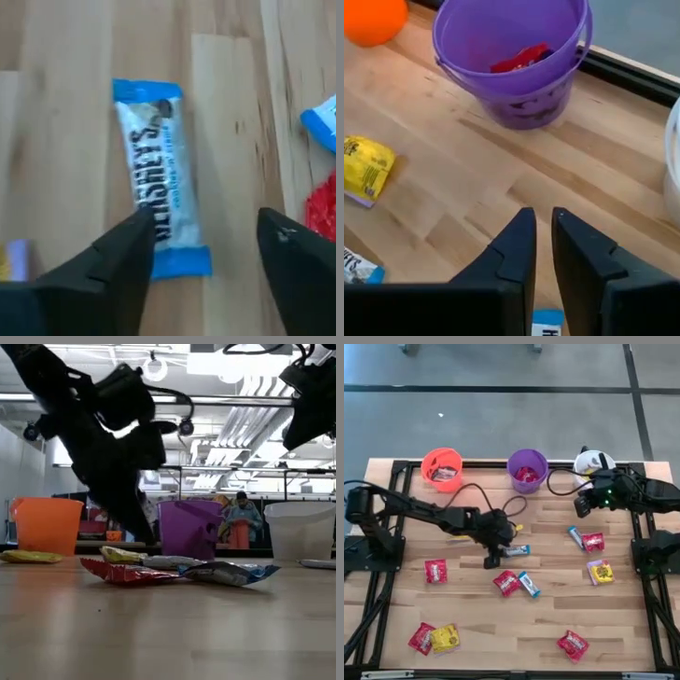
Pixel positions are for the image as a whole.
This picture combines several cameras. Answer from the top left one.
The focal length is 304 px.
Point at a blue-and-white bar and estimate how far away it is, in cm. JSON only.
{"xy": [159, 182], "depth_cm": 12.9}
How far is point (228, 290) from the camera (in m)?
0.137
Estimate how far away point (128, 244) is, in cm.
7.4
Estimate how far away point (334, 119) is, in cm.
15.7
